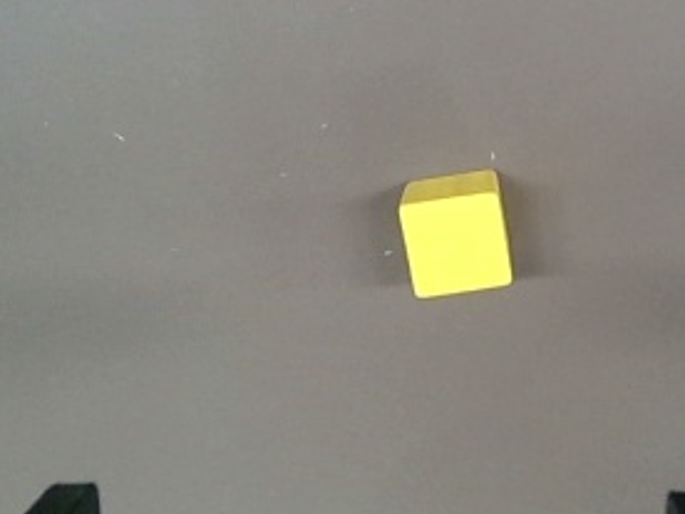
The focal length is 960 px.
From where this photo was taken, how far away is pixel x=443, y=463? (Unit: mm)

570 mm

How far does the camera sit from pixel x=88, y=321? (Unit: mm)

568 mm

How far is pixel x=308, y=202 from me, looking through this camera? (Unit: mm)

528 mm

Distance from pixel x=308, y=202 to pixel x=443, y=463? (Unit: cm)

17.4 cm

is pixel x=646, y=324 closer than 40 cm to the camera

Nope

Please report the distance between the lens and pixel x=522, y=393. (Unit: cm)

55.0 cm

